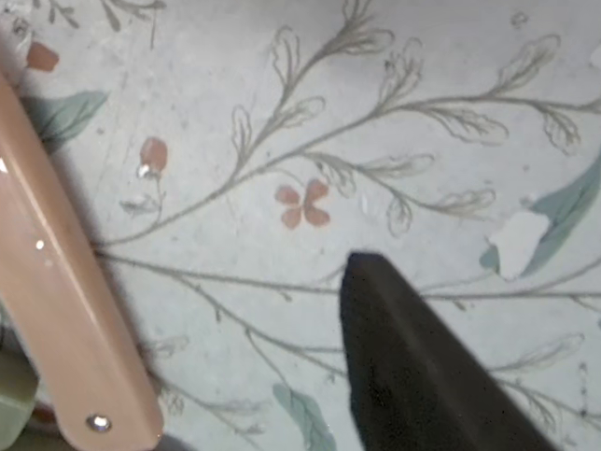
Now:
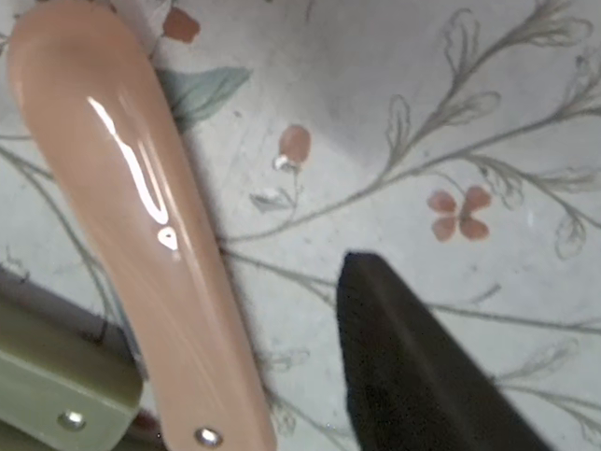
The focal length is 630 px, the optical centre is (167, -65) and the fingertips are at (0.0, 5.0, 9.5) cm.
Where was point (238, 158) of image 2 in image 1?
[106, 170]
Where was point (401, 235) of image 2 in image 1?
[256, 227]
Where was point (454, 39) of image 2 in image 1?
[280, 53]
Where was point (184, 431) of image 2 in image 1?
[77, 420]
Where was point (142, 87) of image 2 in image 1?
[9, 114]
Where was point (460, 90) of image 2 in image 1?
[290, 97]
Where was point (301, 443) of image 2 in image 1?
[190, 421]
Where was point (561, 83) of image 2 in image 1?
[374, 85]
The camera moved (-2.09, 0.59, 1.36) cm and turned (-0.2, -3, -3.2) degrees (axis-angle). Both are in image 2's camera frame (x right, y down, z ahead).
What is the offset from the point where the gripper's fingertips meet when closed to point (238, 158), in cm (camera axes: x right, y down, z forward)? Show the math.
In image 1: (106, 170)
Lens distortion: small
Without the rotation = (106, 170) rotated by (0.2, 3, 3.2) degrees = (126, 164)
Parallax in x = 126 − 238 = -112 px
Pixels from centre = 126 − 167 = -41 px
Depth = (focal length × move right − pixels from centre × move ahead) / parallax = (630 × (-2.09) − (-41) × 1.36) / (-112) = (-1316.7 − (-55.76)) / (-112) = -1260.94 / (-112) = 11.3 cm
Right of the camera ≈ 1.3 cm
Down from the camera ≈ 3.7 cm
From the fingertips = (right, down, depth) − fingertips = (1.3, 3.7, 11.3) − (0.0, 5.0, 9.5) = (1.3, -1.3, 1.8) cm
Is that point where the fingertips would close? no
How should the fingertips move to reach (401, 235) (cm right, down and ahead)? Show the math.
In image 1: (256, 227)
Lens distortion: small
Without the rotation = (256, 227) rotated by (0.2, 3, 3.2) degrees = (273, 232)
Parallax in x = 273 − 401 = -128 px
Pixels from centre = 273 − 167 = 106 px
Depth = (focal length × move right − pixels from centre × move ahead) / parallax = (630 × (-2.09) − 106 × 1.36) / (-128) = (-1316.7 − 144.16) / (-128) = -1460.86 / (-128) = 11.4 cm
Right of the camera ≈ 4.3 cm
Down from the camera ≈ 5.1 cm
From the fingertips = (right, down, depth) − fingertips = (4.3, 5.1, 11.4) − (0.0, 5.0, 9.5) = (4.3, 0.1, 1.9) cm
Is that point where the fingertips would close? no
